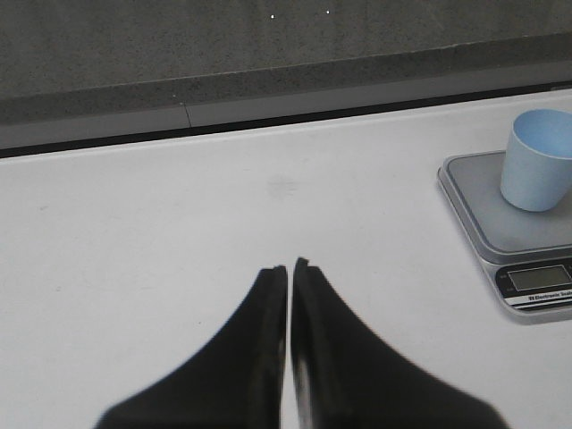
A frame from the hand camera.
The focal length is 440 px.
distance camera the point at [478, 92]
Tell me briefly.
The estimated depth of the point at [478, 92] from the camera is 65.7 centimeters.

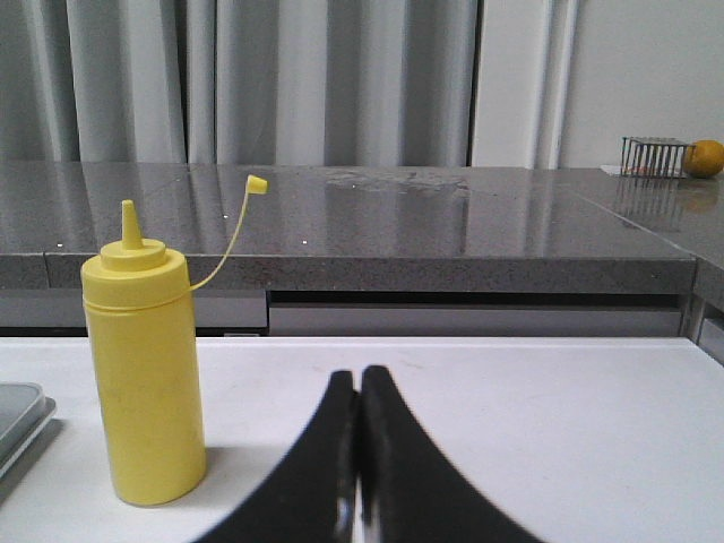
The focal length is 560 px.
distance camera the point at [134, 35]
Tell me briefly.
The estimated depth of the point at [134, 35] from the camera is 110.3 centimeters.

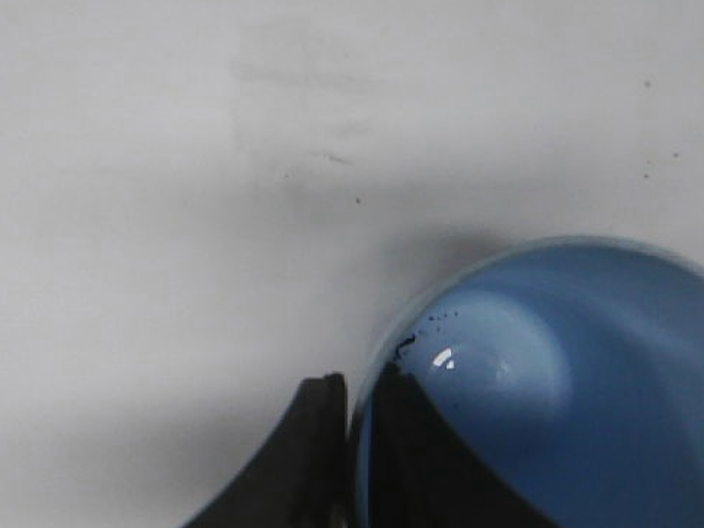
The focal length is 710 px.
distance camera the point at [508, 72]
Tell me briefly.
The estimated depth of the point at [508, 72] from the camera is 19.3 centimeters.

